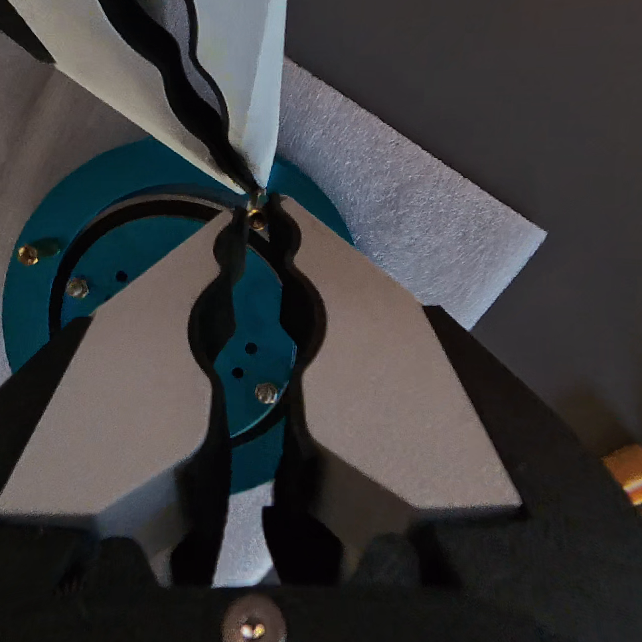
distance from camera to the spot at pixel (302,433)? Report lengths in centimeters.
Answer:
8 cm.
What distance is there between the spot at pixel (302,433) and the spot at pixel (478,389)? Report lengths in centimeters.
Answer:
3 cm.
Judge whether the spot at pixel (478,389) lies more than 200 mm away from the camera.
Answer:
No.
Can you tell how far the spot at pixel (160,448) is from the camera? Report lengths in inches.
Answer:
3 in.
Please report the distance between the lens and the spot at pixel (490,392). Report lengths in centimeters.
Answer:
9 cm.
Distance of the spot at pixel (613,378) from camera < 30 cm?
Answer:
Yes.
